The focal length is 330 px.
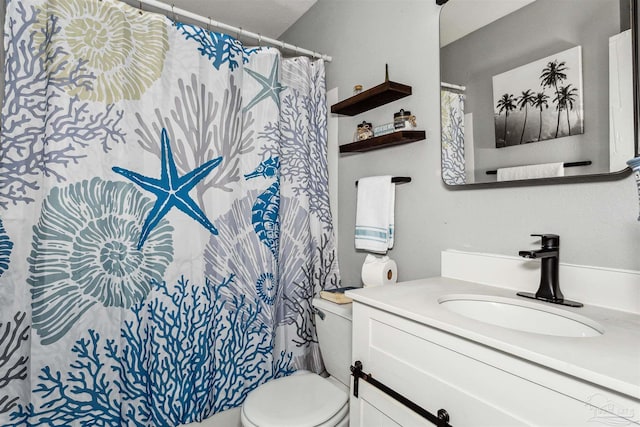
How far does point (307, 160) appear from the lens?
199 cm

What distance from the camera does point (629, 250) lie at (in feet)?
3.05

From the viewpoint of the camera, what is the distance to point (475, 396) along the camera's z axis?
2.47 feet

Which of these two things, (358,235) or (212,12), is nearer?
(358,235)

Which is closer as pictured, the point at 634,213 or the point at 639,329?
the point at 639,329

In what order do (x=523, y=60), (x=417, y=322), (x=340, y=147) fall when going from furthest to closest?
(x=340, y=147), (x=523, y=60), (x=417, y=322)

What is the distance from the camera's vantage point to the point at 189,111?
1.64m

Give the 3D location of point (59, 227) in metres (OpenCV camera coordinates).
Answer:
(-1.08, 0.06, 1.39)

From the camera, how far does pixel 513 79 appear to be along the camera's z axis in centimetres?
119

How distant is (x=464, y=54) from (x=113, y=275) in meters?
1.77

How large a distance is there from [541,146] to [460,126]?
0.34 metres

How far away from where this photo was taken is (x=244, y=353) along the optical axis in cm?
177

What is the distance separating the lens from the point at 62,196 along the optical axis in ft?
4.55

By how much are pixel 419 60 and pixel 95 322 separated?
1.86 meters

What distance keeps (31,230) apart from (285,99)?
4.40 ft

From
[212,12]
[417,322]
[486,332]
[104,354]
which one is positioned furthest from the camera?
[212,12]

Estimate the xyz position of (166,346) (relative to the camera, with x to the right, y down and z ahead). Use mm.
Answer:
(-715, 619, 1560)

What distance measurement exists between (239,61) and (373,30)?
2.41 ft

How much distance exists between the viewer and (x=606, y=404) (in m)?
0.56

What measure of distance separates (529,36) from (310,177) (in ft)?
4.00

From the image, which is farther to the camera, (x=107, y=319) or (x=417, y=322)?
(x=107, y=319)

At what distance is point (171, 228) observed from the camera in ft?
5.24

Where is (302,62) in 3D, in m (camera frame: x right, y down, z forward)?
(-0.10, -0.90, 1.99)
